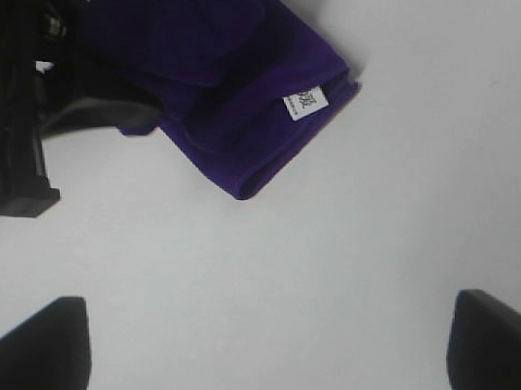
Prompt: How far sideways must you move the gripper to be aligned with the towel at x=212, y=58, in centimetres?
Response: 2.6 cm left

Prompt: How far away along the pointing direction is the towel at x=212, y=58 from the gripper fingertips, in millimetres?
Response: About 216 mm

